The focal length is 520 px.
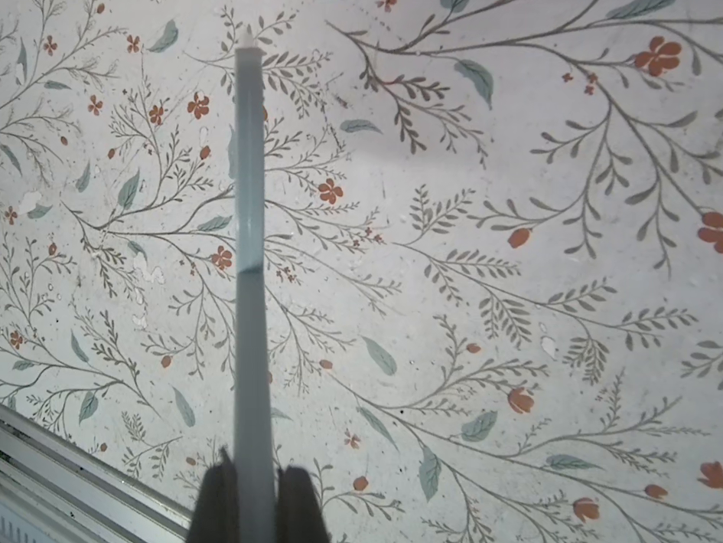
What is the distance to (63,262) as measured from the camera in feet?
1.24

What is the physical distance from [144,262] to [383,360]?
180 mm

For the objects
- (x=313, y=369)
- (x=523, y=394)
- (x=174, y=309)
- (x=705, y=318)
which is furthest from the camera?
(x=174, y=309)

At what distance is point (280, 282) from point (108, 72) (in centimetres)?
19.0

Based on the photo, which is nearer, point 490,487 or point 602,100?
point 602,100

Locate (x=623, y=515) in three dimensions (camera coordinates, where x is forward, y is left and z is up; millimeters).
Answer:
(295, -121, -108)

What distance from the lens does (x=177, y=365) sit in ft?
1.19

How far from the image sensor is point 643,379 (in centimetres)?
27.9

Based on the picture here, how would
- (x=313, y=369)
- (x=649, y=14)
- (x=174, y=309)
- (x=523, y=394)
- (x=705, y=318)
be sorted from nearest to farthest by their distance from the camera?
1. (x=649, y=14)
2. (x=705, y=318)
3. (x=523, y=394)
4. (x=313, y=369)
5. (x=174, y=309)

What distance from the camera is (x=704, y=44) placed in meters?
0.24

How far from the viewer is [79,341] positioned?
15.32 inches

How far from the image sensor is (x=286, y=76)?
295mm

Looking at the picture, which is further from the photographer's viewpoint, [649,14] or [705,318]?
[705,318]

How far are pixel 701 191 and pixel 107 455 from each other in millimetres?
419

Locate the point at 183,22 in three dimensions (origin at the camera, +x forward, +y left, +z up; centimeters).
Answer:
(30.7, 11.6, 15.2)

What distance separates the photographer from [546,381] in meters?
0.29

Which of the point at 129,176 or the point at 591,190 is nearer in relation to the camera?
the point at 591,190

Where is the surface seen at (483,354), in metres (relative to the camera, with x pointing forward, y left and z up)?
(0.298, -0.060, -0.039)

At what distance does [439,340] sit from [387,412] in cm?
5.3

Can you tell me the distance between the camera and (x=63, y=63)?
1.120 ft

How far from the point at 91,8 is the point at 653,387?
1.304ft

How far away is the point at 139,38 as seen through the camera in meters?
0.32

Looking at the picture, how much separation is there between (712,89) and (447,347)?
0.530 ft
